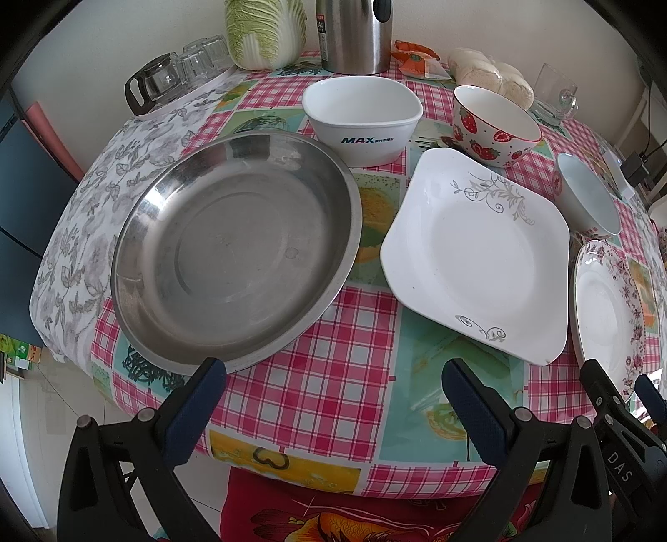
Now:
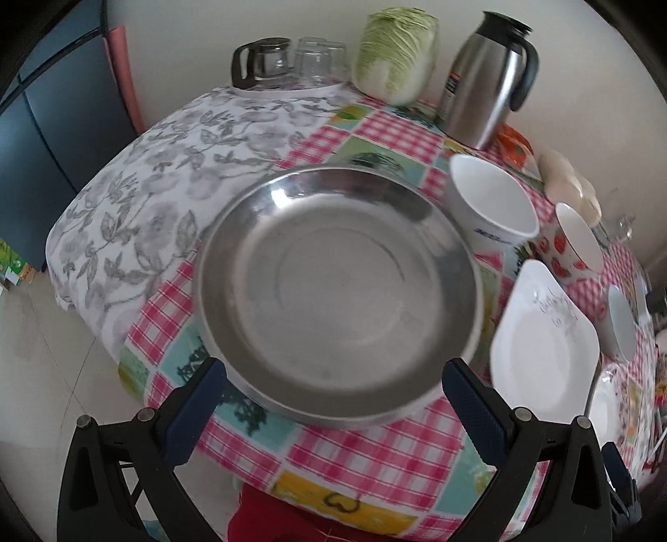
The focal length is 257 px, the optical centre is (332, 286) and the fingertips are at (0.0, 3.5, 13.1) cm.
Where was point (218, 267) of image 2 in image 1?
[129, 270]
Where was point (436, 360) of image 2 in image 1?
[321, 285]
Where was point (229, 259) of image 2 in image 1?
[137, 262]
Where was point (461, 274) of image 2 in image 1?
[338, 189]
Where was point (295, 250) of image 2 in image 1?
[187, 232]
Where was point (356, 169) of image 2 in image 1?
[224, 140]
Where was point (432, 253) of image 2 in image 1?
[309, 183]
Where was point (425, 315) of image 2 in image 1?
[310, 244]
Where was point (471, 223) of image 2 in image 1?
[335, 137]
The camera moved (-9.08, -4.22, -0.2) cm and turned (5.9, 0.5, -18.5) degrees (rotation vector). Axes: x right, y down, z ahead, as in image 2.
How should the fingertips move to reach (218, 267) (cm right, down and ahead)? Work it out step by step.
In image 1: (129, 270)
Lens distortion: too large to triangulate
Depth ≈ 19.3 cm
Right of the camera ≈ -9.2 cm
Down from the camera ≈ -1.6 cm
From the fingertips = (right, down, depth) − fingertips = (-9.2, -1.6, 19.3) − (0.0, 3.5, 13.1) = (-9.2, -5.1, 6.2) cm
Would closing now pinch that exact spot? no
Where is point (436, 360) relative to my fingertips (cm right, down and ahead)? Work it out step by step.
In image 1: (321, 285)
Lens distortion: too large to triangulate
Depth ≈ 17.9 cm
Right of the camera ≈ 8.0 cm
Down from the camera ≈ 5.7 cm
From the fingertips = (right, down, depth) − fingertips = (8.0, 5.7, 17.9) − (0.0, 3.5, 13.1) = (8.0, 2.2, 4.8) cm
Would closing now pinch that exact spot? no
